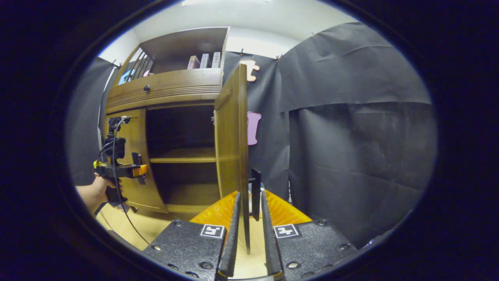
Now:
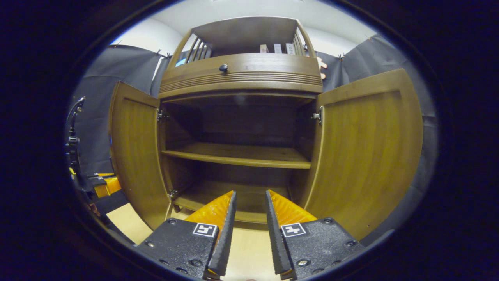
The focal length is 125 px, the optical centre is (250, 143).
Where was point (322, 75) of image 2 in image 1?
[253, 78]
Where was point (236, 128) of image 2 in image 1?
[165, 133]
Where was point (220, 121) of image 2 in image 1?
[153, 129]
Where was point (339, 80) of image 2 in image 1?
[271, 81]
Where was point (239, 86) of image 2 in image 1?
[155, 102]
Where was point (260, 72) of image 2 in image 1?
[170, 89]
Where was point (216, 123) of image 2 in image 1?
[150, 131]
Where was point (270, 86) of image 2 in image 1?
[175, 100]
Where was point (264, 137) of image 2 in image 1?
[189, 140]
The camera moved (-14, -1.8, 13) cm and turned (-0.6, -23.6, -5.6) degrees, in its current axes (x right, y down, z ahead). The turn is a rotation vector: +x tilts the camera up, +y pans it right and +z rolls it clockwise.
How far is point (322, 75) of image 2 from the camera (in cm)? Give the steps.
Match in image 1: (253, 78)
Lens distortion: too large to triangulate
Depth ≈ 90.5 cm
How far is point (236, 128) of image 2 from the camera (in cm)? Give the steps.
Match in image 1: (165, 133)
Lens distortion: too large to triangulate
Depth ≈ 72.7 cm
